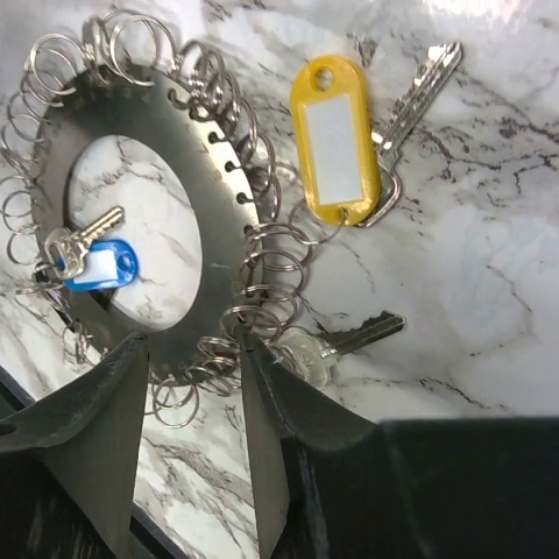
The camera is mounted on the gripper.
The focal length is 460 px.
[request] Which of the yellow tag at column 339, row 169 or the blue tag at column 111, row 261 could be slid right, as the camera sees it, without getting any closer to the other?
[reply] the yellow tag
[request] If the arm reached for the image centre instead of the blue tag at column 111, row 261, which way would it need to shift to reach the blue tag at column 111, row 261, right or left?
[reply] left
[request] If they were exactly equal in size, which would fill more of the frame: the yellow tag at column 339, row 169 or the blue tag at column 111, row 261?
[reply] the yellow tag
